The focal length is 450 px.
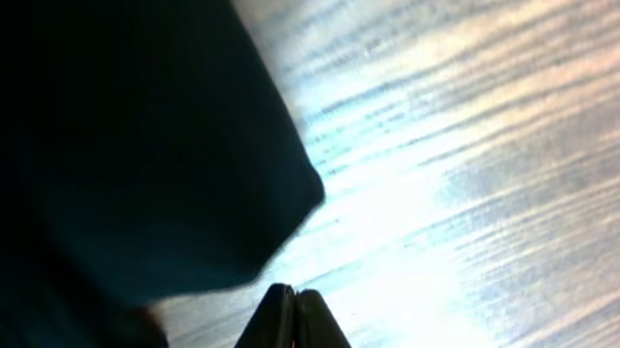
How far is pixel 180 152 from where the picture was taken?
0.12 m

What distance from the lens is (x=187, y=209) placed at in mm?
127

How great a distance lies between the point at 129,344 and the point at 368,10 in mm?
137

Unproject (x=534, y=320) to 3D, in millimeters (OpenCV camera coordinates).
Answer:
(104, 68, 212)

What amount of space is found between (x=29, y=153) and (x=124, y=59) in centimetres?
3.6

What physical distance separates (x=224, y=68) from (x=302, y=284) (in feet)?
0.30

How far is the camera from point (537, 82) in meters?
0.14

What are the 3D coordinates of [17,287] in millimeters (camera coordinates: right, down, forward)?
(-81, 31, 121)

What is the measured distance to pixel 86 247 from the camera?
125mm

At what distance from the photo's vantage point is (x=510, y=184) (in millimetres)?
162

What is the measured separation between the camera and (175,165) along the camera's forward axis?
0.397 ft

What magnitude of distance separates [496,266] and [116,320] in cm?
14.6

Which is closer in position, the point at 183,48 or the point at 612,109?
the point at 183,48

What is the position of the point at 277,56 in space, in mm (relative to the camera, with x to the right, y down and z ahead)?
(-9, -32, 118)

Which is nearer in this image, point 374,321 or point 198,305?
point 198,305

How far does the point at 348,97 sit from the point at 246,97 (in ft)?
0.10

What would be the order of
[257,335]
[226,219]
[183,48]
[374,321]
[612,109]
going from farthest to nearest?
[374,321]
[612,109]
[226,219]
[183,48]
[257,335]

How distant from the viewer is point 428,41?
125mm

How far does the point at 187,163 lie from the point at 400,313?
4.56 inches

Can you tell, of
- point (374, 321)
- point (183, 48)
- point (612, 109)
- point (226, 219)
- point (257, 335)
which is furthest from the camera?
point (374, 321)

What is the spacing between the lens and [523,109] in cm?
14.4

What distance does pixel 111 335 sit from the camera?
5.87 inches
